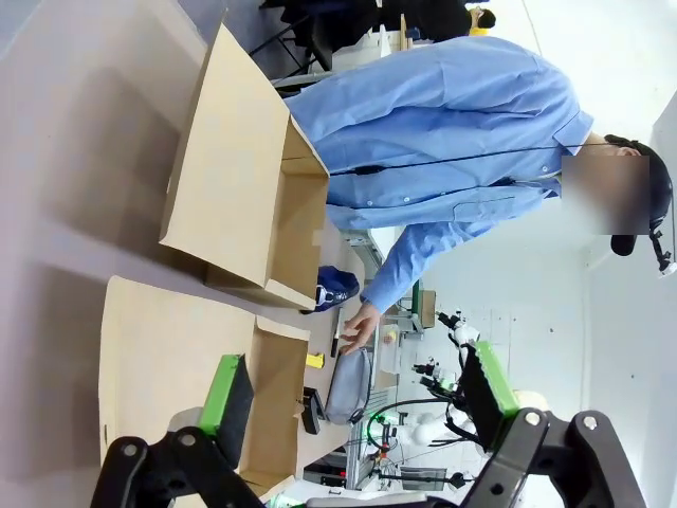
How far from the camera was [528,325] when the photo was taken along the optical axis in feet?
11.817

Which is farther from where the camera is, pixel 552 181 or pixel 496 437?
pixel 552 181

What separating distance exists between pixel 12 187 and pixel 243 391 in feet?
0.830

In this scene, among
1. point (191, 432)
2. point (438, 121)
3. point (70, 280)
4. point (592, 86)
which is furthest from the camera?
point (592, 86)

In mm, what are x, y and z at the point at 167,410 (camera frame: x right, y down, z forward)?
(-142, 125, 280)

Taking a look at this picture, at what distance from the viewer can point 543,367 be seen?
338.8cm

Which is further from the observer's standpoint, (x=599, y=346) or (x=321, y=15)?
(x=599, y=346)

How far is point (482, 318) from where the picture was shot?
3780mm

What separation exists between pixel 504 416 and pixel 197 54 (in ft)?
1.643

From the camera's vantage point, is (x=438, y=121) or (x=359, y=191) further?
(x=359, y=191)

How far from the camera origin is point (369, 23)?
1862 mm

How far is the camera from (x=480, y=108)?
2.127 ft

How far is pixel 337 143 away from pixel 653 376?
10.227 ft

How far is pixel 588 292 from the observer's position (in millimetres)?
3544

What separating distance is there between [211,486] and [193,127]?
0.980 feet

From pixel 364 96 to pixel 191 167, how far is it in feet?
1.464

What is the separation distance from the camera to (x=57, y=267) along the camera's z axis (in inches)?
10.27

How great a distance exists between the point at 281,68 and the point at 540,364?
3.500 meters

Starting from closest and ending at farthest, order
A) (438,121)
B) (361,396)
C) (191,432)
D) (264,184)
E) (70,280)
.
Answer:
(191,432)
(70,280)
(264,184)
(438,121)
(361,396)

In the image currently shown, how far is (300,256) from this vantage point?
0.636 metres

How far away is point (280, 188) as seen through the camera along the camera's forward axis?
2.197 ft

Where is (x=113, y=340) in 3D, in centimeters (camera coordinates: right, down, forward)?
(-16.1, 5.8, 23.9)

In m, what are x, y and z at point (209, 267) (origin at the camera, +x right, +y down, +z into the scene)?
(-0.163, 0.010, 0.469)
